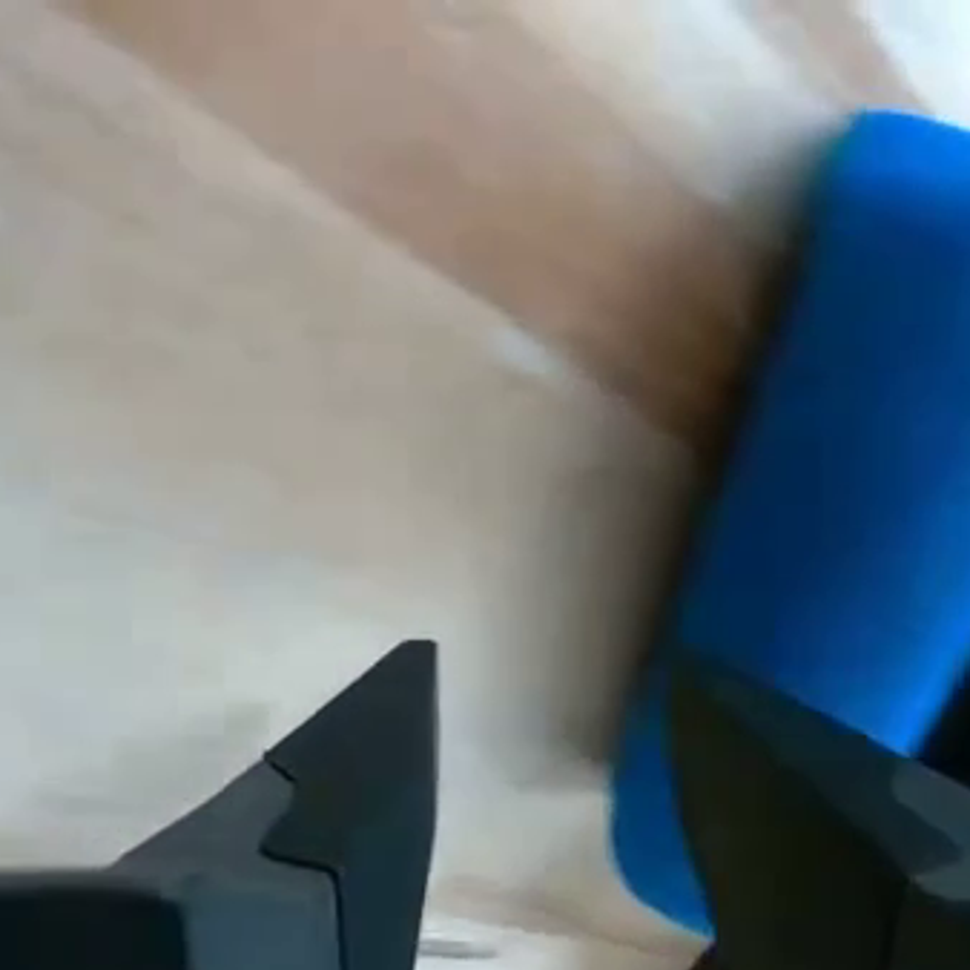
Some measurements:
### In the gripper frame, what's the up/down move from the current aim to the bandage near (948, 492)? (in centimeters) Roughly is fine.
up: 2

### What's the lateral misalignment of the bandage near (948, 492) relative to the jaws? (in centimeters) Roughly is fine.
right: 4

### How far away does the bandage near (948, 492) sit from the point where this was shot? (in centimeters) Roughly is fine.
11

